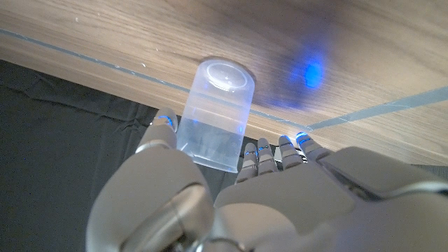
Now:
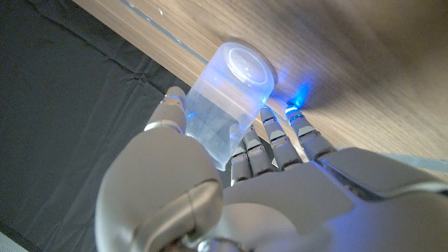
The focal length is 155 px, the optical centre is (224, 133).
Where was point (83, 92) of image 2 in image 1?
[84, 154]
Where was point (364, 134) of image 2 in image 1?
[327, 94]
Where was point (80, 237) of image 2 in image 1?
out of view
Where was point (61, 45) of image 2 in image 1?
[54, 119]
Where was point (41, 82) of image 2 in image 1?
[43, 159]
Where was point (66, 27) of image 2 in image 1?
[57, 102]
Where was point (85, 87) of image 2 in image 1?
[84, 149]
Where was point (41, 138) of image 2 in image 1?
[52, 212]
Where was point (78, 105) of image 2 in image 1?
[81, 168]
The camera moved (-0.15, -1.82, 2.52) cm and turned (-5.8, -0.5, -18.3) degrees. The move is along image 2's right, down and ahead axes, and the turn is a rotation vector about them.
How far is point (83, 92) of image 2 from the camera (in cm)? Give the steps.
In image 1: (84, 154)
Lens distortion: small
With the camera's turn undone = (84, 154) rotated by (5.8, 0.5, 18.3) degrees = (89, 94)
Disparity in x = 89 - 83 = 6 px, too small to triangulate
Depth ~ 55.6 cm
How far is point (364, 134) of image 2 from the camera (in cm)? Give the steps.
In image 1: (327, 94)
Lens distortion: small
With the camera's turn undone = (327, 94) rotated by (5.8, 0.5, 18.3) degrees = (341, 113)
Disparity in x = 341 - 364 = -23 px
Pixels from centre = 341 - 224 = 117 px
Depth = (focal length * move right - pixels from centre * move ahead) / disparity = (155 * (-0.15) - 117 * 2.52) / (-23) = (-23.25 - 294.84) / (-23) = -318.09 / (-23) = 13.8 cm
